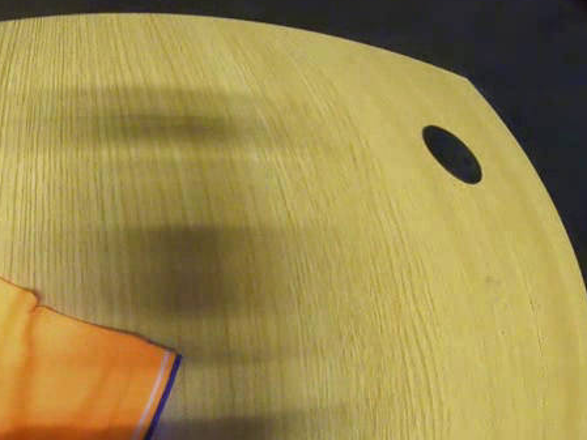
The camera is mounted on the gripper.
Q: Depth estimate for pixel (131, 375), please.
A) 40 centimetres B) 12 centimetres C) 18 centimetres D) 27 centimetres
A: B
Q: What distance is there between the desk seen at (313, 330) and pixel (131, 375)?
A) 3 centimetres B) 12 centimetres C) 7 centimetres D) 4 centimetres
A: C
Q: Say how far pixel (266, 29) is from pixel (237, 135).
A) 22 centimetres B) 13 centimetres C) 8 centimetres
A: B
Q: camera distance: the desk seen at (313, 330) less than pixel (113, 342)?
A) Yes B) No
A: B
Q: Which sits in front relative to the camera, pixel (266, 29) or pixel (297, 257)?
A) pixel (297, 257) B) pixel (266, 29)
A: A
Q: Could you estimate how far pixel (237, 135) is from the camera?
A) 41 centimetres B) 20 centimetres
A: B
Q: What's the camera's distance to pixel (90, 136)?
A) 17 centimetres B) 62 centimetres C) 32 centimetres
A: A
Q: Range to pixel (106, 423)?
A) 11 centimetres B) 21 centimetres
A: A
